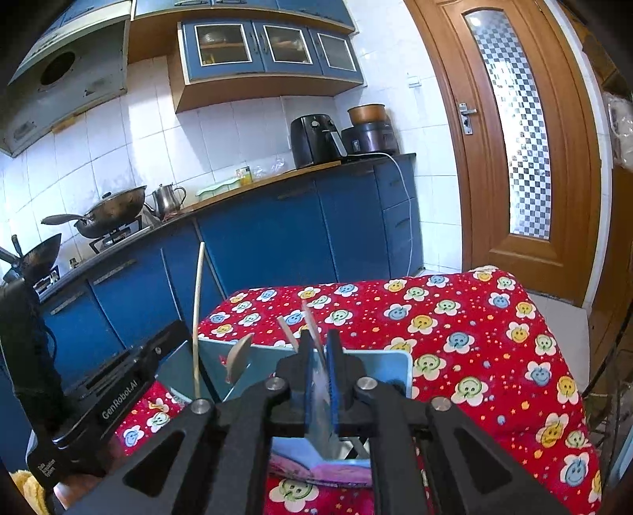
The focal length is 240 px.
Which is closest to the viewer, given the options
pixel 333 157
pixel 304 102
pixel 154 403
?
pixel 154 403

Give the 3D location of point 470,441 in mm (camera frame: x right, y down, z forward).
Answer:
(44, 48, 47)

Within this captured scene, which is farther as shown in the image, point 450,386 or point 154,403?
point 154,403

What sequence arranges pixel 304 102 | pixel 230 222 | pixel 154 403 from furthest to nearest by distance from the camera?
pixel 304 102 → pixel 230 222 → pixel 154 403

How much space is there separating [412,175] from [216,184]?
3.615 feet

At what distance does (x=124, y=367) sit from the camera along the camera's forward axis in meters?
0.106

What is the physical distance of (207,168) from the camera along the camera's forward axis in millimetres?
1043

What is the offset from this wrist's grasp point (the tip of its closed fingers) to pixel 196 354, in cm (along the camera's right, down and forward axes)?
(-11.1, 3.5, 6.4)

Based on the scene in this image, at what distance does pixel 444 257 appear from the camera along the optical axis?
4.607ft

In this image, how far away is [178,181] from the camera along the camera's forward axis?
966mm

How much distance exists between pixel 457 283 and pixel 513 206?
105.5 centimetres

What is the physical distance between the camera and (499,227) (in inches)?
40.66

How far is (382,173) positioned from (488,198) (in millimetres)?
606

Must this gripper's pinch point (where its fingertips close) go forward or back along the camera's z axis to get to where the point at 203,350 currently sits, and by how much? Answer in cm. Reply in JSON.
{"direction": "forward", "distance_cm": 7.1}

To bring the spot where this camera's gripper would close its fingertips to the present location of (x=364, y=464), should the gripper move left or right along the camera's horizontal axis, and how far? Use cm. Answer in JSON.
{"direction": "right", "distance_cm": 2.6}

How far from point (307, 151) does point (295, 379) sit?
1.179m

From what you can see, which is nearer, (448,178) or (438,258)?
(448,178)

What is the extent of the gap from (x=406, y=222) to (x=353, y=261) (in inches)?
18.94

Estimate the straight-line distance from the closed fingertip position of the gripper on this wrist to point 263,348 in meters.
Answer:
0.062

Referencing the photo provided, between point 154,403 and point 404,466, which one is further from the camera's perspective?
point 154,403

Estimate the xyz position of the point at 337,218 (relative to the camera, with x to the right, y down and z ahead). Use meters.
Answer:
(0.083, -0.235, 0.976)

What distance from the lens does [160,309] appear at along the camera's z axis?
0.607 metres

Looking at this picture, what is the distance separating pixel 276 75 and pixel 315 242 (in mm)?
837

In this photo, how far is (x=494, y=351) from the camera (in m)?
0.212

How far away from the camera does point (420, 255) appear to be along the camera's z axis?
151.1 centimetres

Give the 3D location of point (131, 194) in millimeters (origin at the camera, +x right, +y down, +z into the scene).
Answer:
(-632, -275, 612)

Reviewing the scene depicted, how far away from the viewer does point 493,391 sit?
0.168 metres
